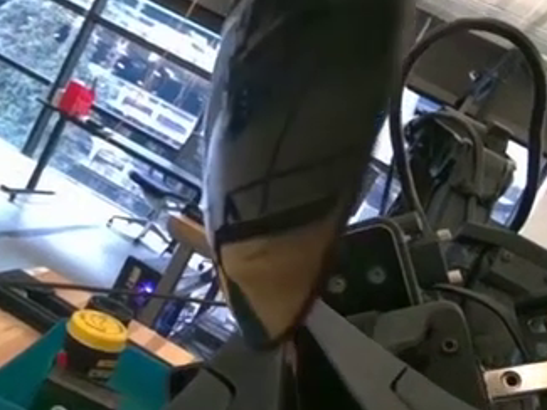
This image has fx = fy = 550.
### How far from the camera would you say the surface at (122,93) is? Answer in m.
4.594 m

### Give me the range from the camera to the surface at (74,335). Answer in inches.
16.7 in

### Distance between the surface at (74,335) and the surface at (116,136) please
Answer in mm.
4375 mm

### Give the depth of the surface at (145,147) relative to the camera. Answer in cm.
459.7 cm

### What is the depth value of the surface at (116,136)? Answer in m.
4.586 m

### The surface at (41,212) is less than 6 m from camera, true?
yes

